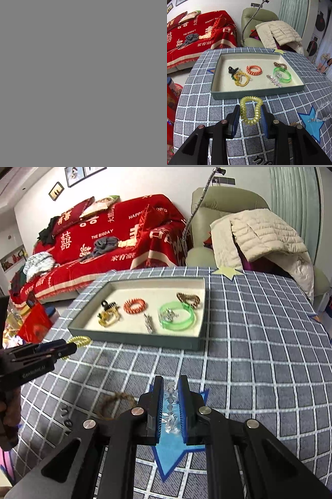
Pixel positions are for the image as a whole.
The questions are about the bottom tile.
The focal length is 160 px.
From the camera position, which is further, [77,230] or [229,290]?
[77,230]

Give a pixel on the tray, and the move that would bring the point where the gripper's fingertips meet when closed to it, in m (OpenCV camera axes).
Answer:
(135,339), offset (-0.056, -0.033, 0.143)

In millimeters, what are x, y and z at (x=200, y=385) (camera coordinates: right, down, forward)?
(50, 75, 215)

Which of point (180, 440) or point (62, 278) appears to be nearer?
point (180, 440)

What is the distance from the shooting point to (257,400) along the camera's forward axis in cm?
18.0

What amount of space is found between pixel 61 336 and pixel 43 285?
1648mm

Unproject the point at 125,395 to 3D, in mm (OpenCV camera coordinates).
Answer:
(-60, 91, 214)

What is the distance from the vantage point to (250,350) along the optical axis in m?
0.242

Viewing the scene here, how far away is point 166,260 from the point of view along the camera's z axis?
954 mm

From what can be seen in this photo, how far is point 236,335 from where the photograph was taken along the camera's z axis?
269 mm

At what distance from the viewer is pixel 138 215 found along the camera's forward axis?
127.6 centimetres

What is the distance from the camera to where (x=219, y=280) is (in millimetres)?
423

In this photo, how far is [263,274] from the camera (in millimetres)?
438

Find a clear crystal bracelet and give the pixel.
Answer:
[170,406]

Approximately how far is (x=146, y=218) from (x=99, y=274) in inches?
22.90

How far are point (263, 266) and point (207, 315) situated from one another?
0.524 metres

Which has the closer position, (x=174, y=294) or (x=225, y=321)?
(x=225, y=321)

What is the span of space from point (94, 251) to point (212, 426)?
165.8 cm

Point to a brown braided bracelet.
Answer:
(115, 404)

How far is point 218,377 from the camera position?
219mm
